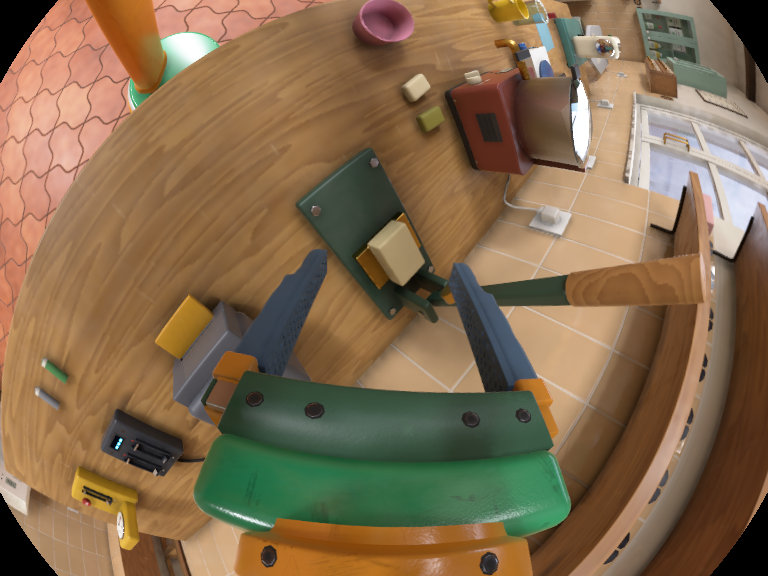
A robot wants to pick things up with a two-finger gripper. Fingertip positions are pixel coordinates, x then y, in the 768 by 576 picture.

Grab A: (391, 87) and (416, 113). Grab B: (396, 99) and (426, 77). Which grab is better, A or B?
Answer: B

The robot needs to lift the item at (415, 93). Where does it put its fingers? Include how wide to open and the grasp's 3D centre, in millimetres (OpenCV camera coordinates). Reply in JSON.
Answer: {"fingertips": [[403, 75], [421, 100]], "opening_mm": 52, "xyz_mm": [45, -315, 328]}

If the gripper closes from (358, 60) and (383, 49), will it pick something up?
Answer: No

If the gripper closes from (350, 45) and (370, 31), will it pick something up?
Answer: Yes

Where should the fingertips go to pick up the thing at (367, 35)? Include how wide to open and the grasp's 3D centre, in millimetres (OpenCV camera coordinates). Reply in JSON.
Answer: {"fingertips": [[340, 35], [367, 24]], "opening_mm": 52, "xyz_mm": [-41, -354, 232]}

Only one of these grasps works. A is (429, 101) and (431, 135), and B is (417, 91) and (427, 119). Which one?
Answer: A

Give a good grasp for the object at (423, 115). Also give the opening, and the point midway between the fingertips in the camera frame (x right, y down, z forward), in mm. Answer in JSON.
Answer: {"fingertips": [[421, 105], [433, 132]], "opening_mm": 53, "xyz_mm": [72, -279, 367]}

